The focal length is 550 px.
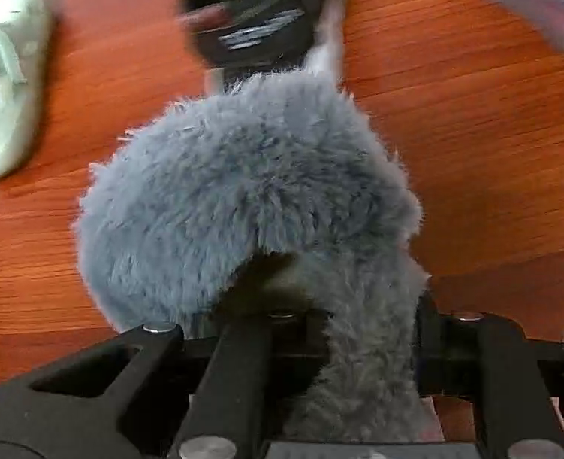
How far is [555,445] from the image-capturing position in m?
0.055

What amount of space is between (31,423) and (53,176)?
0.304 meters

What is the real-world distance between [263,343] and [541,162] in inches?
7.75

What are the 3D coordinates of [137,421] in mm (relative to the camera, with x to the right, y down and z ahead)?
(-20, 26, 71)

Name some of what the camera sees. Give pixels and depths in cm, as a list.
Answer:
- slipper (247, 189): 9.9 cm
- desk (541, 176): 23.2 cm

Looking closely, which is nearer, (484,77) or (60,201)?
(484,77)

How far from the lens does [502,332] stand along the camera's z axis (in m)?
0.086

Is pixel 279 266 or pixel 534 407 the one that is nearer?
pixel 534 407

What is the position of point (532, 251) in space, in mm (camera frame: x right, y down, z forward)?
(107, 12, 225)

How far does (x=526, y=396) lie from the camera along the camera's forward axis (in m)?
0.066

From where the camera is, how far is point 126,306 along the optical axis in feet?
0.341

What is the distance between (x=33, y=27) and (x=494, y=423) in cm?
40.6

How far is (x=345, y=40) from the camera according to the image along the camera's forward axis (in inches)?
11.54

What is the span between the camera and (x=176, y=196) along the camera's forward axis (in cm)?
10.0

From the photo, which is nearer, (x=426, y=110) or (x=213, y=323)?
(x=213, y=323)

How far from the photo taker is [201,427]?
65 millimetres

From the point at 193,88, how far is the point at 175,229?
23.6 cm

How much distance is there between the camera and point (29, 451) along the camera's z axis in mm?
58
